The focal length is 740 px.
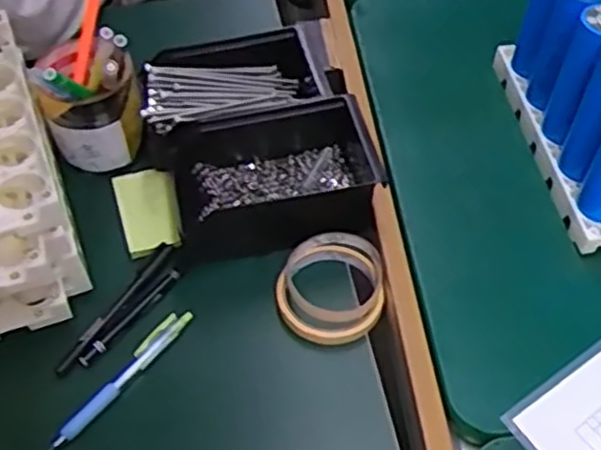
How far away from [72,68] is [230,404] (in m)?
0.358

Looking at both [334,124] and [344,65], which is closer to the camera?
[334,124]

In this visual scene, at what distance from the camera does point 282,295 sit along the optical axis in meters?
0.615

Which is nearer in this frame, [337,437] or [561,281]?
[561,281]

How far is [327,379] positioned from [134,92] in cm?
33.4

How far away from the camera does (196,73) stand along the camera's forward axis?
718 mm

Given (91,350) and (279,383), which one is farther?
(279,383)

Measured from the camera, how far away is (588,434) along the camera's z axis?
0.515 meters

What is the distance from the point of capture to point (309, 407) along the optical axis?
29.82 inches

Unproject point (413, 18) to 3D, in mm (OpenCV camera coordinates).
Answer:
(123, -224, 797)

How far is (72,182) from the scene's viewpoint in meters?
0.718

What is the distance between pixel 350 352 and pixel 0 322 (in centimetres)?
32.3

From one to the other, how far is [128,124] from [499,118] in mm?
346

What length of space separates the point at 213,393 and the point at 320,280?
0.497ft

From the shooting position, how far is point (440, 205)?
647 millimetres

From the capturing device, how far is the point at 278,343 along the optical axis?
700 millimetres

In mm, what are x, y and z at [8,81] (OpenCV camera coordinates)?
(-238, -117, 607)

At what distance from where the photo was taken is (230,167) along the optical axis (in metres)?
0.695

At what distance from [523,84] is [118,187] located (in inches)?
15.62

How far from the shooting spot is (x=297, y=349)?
0.709 metres

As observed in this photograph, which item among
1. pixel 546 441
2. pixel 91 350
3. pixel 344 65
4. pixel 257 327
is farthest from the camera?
pixel 344 65

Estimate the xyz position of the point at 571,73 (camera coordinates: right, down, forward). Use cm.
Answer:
(22.1, -12.3, 59.5)

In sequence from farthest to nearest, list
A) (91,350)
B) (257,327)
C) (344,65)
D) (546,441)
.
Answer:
(344,65) → (257,327) → (91,350) → (546,441)
